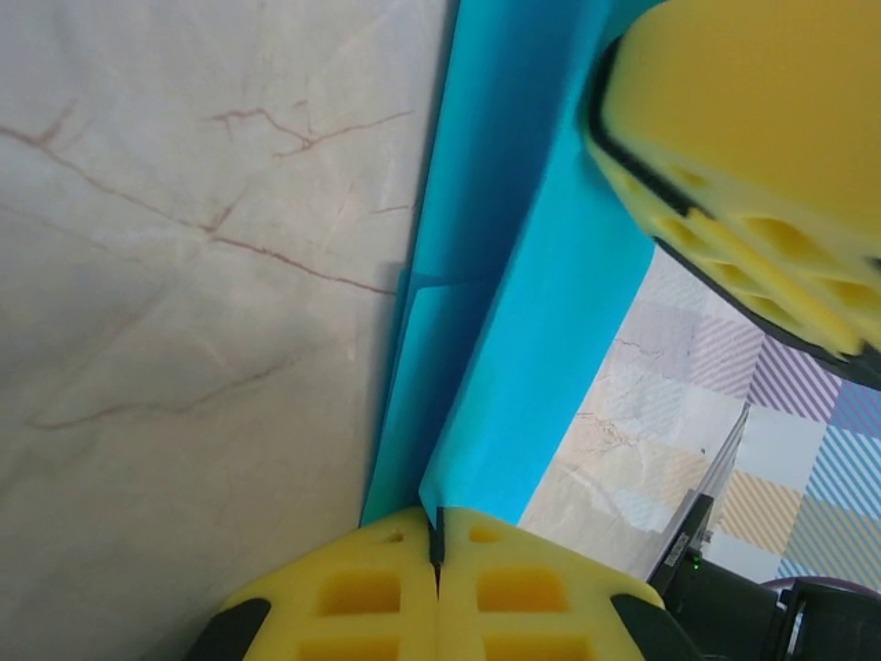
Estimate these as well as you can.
Operator: If the hand keeps moving straight where it points, how far until the fingertips are level with the paper at (x=523, y=276)?
Robot: The paper at (x=523, y=276): 0.8 inches.
Operator: What lateral and vertical jog brings the TCP onto the line toward the paper at (x=523, y=276)?
Robot: Adjust 0.6 inches to the right and 1.6 inches up.
